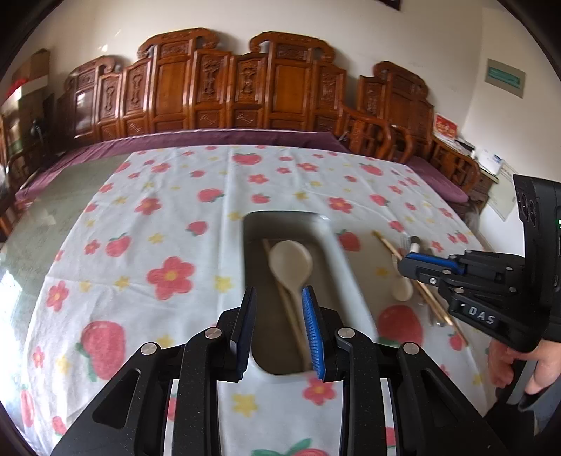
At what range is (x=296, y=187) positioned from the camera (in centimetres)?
45.7

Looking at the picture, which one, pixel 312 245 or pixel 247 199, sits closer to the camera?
pixel 312 245

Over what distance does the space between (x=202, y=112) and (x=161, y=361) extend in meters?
1.310

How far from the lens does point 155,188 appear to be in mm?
401

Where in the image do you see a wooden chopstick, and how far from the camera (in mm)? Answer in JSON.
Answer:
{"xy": [280, 291], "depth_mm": 266}

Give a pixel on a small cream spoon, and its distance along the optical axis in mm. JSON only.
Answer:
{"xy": [403, 289], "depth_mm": 290}

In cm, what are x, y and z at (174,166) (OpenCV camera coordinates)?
(-27.0, -18.5, 48.0)

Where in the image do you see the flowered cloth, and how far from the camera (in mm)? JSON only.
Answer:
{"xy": [168, 224], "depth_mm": 327}

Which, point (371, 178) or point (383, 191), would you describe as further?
point (371, 178)

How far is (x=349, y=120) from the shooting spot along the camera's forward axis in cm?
105.6

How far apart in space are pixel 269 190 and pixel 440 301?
0.387 metres

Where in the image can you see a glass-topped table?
(52, 218)

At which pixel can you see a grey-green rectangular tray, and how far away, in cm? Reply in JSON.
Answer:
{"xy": [336, 259], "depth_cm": 27.0}

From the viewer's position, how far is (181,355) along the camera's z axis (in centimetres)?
7.0

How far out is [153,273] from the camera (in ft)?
0.842

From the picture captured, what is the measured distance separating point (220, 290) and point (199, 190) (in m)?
0.238

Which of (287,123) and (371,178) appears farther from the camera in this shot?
(287,123)

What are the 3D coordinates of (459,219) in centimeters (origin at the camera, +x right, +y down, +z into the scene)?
(56.2, -6.1, 50.0)

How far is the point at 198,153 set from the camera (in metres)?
0.544

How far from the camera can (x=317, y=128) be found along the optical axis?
118.9 centimetres

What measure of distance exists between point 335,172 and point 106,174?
2.114ft

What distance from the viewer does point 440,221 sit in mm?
461

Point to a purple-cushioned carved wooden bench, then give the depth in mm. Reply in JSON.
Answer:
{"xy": [245, 102], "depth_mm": 1047}
